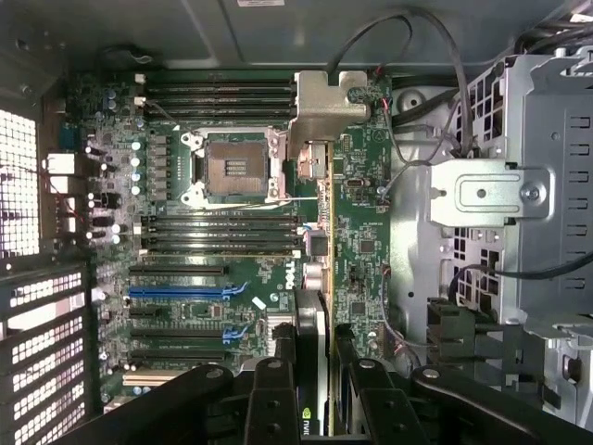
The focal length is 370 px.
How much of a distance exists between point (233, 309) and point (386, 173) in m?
0.191

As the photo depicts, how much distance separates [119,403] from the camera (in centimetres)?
33.2

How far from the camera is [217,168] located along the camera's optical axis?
13.32 inches

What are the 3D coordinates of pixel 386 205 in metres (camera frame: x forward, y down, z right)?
(0.333, -0.020, 0.083)

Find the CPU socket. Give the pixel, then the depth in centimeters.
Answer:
(231, 168), 33.8 centimeters

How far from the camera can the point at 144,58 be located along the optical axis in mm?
316

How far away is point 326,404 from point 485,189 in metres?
0.197

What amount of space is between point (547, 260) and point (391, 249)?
0.420 ft

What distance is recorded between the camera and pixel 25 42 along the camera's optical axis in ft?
0.839

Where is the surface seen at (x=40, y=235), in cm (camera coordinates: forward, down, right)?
(31.0, 0.8, -21.9)

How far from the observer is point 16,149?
0.284 metres

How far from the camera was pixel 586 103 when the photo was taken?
0.833 ft

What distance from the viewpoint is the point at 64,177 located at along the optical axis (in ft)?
1.037

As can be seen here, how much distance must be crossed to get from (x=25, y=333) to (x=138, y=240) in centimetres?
10.8

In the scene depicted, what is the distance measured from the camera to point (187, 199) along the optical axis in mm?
341

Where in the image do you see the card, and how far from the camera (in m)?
(321, 315), 0.144 m

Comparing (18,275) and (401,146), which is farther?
(401,146)

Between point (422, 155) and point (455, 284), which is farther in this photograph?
point (422, 155)

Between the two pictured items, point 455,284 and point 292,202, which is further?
point 292,202
